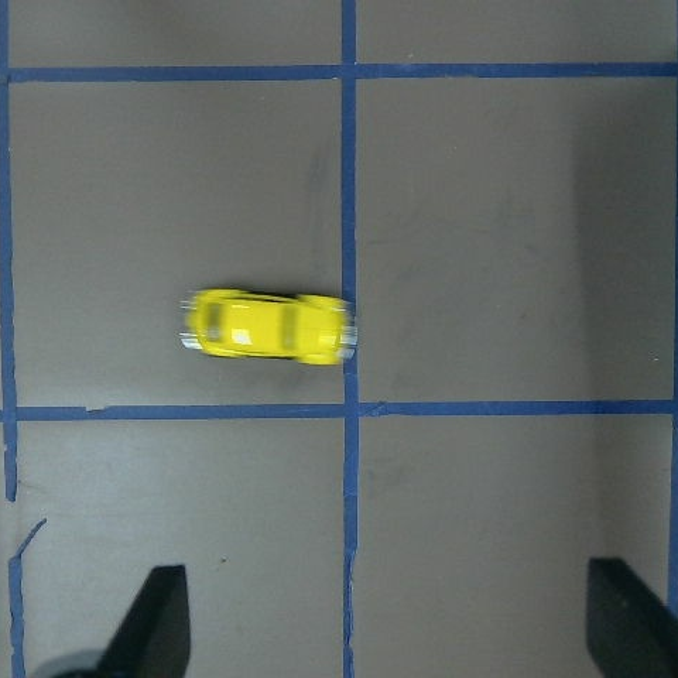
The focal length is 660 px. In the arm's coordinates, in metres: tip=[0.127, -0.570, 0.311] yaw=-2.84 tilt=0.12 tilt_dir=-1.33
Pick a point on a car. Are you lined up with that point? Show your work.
Car: at (233, 324)
Going straight down, the gripper lands at: (350, 421)
Gap right in the picture ~ -0.079 m
Gap up in the picture ~ 0.072 m
Picture right, in the arm's axes = (cos(yaw), sin(yaw)) = (cos(-2.84), sin(-2.84)) = (-0.955, -0.297)
Picture up, in the arm's axes = (-sin(yaw), cos(yaw)) = (0.297, -0.955)
Move = gap right * picture right + gap up * picture up = -0.079 * (-0.955, -0.297) + 0.072 * (0.297, -0.955) = (0.097, -0.045) m
Target = tip + move = (0.127, -0.570) + (0.097, -0.045) = (0.224, -0.615) m
Length of the move = sqrt(0.097**2 + (-0.045)**2) = 0.107 m
Lined up (within 0.02 m)? 0.107 >= 0.02, so no
